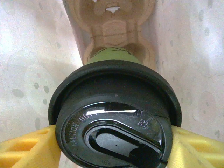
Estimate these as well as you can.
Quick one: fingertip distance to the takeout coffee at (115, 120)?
about 0.028 m
